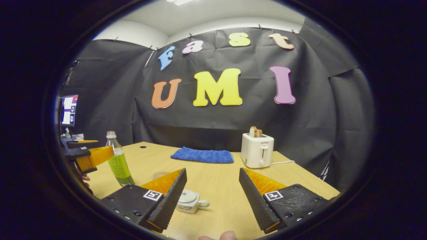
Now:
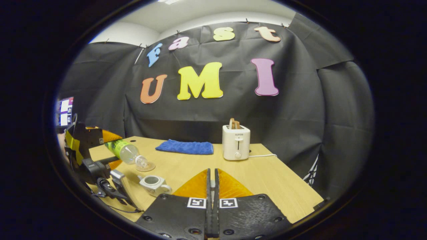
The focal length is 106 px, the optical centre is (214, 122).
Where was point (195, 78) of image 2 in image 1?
[212, 84]
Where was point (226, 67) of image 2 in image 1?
[245, 74]
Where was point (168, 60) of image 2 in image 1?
[182, 64]
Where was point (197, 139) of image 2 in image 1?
[214, 147]
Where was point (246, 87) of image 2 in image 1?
[265, 95]
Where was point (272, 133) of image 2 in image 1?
[288, 140]
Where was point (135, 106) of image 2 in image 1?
[146, 111]
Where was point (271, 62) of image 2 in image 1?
[288, 70]
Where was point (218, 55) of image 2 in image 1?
[235, 61]
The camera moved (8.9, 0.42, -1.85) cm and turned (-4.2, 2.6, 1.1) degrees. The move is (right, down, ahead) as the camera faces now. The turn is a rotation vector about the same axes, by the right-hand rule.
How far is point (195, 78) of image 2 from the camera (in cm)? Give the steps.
Same point in image 1: (212, 84)
Lens distortion: too large to triangulate
Depth: about 69.6 cm
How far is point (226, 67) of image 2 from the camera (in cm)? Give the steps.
Same point in image 1: (245, 74)
Lens distortion: too large to triangulate
Depth: about 62.8 cm
